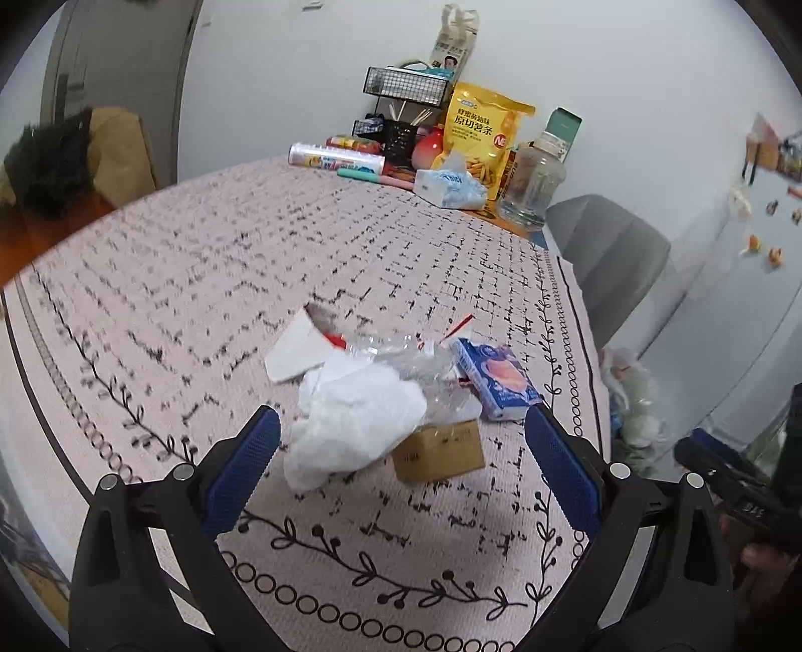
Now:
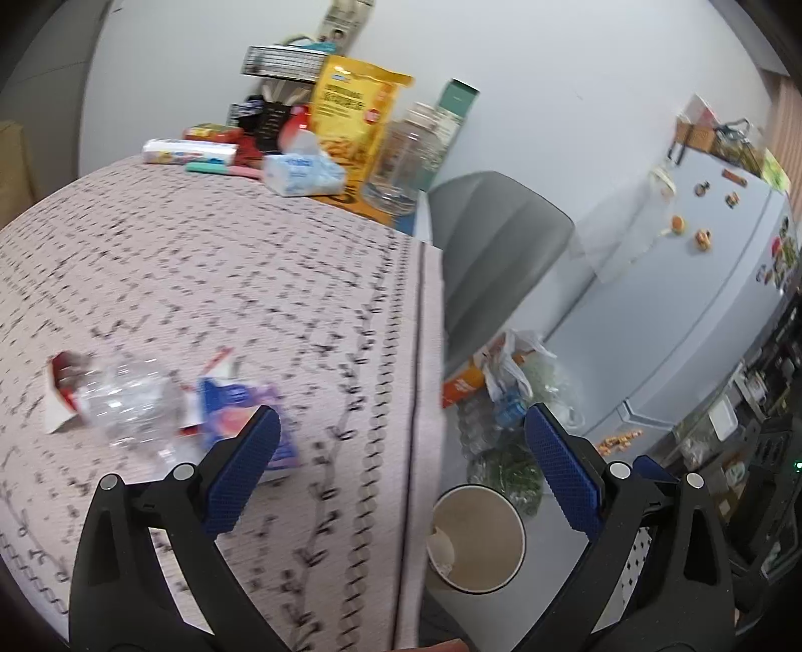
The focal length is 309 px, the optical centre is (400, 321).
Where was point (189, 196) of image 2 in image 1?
[355, 197]
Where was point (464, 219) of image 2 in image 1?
[575, 238]
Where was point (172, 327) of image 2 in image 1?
[398, 300]
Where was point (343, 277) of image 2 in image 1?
[516, 278]
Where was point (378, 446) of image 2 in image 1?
[577, 401]
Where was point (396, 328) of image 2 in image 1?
[563, 320]
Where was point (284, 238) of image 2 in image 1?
[459, 242]
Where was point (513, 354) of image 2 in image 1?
[611, 369]
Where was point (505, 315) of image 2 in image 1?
[615, 327]
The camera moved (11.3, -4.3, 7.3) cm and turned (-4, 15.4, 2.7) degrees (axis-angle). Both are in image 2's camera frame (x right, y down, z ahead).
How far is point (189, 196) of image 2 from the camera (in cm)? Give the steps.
Match in image 1: (355, 197)
Lens distortion: too large to triangulate
Depth by eye ~ 36.0 cm
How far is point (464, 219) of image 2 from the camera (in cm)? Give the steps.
Match in image 1: (575, 238)
Lens distortion: too large to triangulate
Depth by eye ~ 87.8 cm
